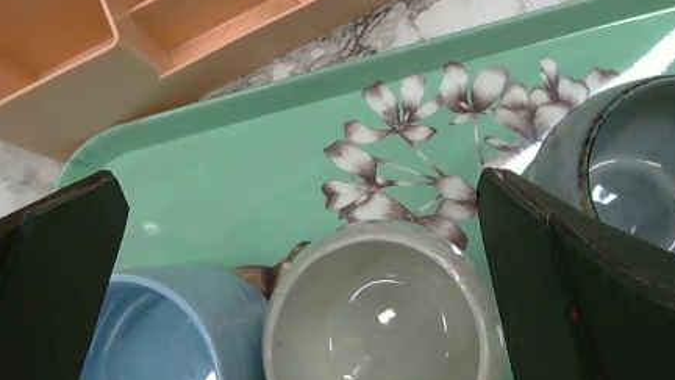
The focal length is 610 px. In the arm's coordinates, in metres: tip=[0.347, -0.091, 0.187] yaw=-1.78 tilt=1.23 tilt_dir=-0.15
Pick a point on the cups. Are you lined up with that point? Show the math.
Cups: at (386, 351)
Spot straight below the gripper: (347, 234)
Offset right in the picture ~ 0.007 m
Offset up in the picture ~ -0.042 m
Picture right, in the arm's axes = (cos(yaw), sin(yaw)) = (cos(-1.78), sin(-1.78)) = (-0.208, -0.978)
Picture up, in the arm's axes = (-sin(yaw), cos(yaw)) = (0.978, -0.208)
Move = offset right * picture right + offset up * picture up = 0.007 * (-0.208, -0.978) + (-0.042) * (0.978, -0.208) = (-0.043, 0.002) m
New position = tip + move = (0.347, -0.091) + (-0.043, 0.002) = (0.304, -0.089) m
Distance to move = sqrt((-0.043)**2 + 0.002**2) = 0.043 m
Lined up (within 0.02 m)? 0.043 >= 0.02, so no
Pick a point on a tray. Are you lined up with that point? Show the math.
Tray: at (246, 163)
Spot straight below the gripper: (347, 234)
Offset right in the picture ~ -0.064 m
Offset up in the picture ~ 0.051 m
Picture right, in the arm's axes = (cos(yaw), sin(yaw)) = (cos(-1.78), sin(-1.78)) = (-0.208, -0.978)
Picture up, in the arm's axes = (-sin(yaw), cos(yaw)) = (0.978, -0.208)
Move = offset right * picture right + offset up * picture up = -0.064 * (-0.208, -0.978) + 0.051 * (0.978, -0.208) = (0.063, 0.052) m
New position = tip + move = (0.347, -0.091) + (0.063, 0.052) = (0.410, -0.039) m
Distance to move = sqrt(0.063**2 + 0.052**2) = 0.082 m
Lined up (within 0.02 m)? 0.082 >= 0.02, so no
